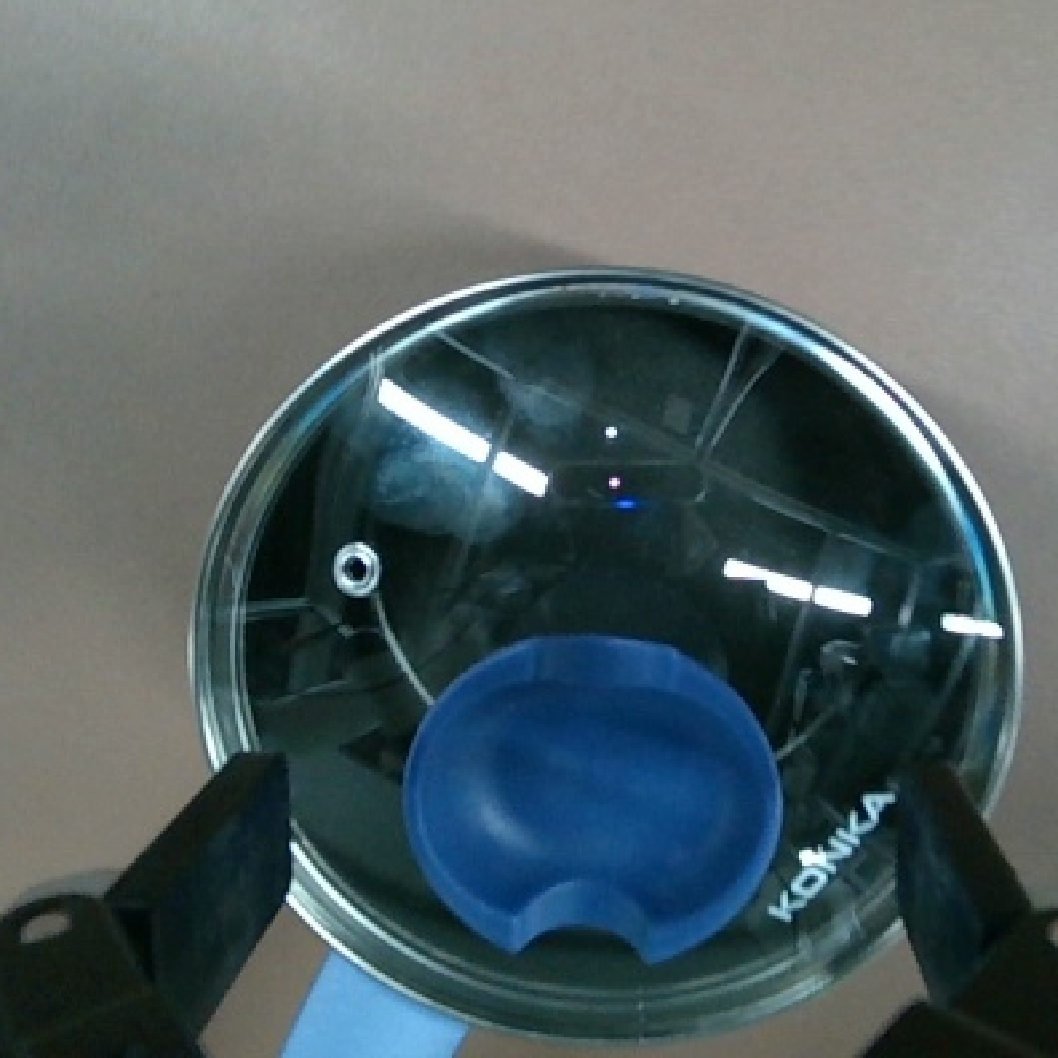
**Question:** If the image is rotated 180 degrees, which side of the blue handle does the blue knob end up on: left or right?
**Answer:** left

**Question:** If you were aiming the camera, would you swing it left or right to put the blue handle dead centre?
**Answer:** left

